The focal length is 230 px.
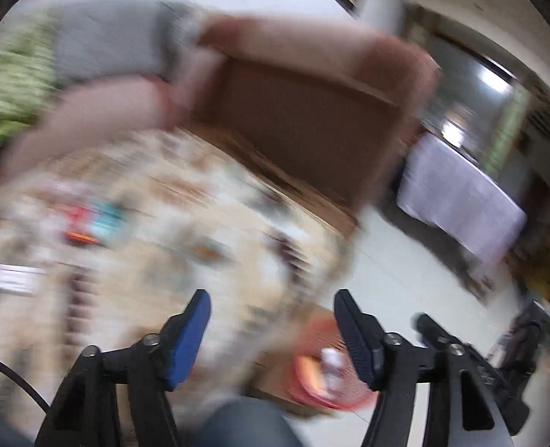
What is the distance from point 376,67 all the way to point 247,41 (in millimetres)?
477

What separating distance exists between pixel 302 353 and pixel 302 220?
1.129 feet

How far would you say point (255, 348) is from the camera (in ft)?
1.36

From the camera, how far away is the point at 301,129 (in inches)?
25.78

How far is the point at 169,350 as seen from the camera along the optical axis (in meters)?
0.07

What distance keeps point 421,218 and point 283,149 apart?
4.414 ft

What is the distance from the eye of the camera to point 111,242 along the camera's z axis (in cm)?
32.1

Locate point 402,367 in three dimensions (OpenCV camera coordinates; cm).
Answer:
(4.6, 5.1, 6.1)

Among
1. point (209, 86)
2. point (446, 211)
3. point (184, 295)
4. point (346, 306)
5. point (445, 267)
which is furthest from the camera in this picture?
point (445, 267)

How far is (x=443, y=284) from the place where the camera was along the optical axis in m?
1.27

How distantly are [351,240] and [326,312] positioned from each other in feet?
0.86

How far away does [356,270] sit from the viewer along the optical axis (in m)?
1.12

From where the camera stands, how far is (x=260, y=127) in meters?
0.75

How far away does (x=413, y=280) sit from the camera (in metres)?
1.20

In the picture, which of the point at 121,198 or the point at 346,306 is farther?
the point at 121,198

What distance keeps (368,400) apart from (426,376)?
1.345 ft

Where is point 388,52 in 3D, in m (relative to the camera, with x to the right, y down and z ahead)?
(0.282, -0.429, 0.405)

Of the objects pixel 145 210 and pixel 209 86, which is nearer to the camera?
pixel 145 210

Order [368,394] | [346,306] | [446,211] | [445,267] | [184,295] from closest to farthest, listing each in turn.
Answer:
[346,306]
[184,295]
[368,394]
[446,211]
[445,267]

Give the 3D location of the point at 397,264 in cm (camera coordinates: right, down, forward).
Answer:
(76.8, 25.2, 127.9)

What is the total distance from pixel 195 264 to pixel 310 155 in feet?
1.54

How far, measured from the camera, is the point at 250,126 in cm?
77.3

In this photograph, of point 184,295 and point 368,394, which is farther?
point 368,394
